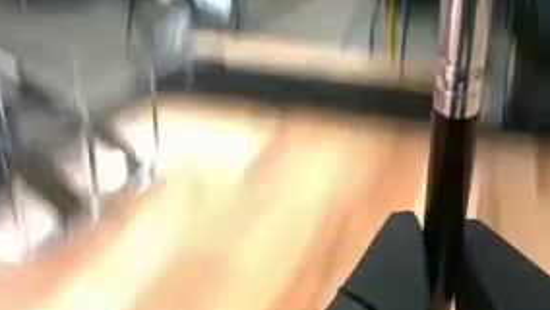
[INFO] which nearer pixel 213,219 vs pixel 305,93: pixel 213,219
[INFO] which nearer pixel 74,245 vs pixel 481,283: pixel 481,283
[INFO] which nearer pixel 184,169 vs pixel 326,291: pixel 326,291
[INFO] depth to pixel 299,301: 34.8 cm
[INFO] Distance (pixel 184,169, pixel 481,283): 41.8 cm
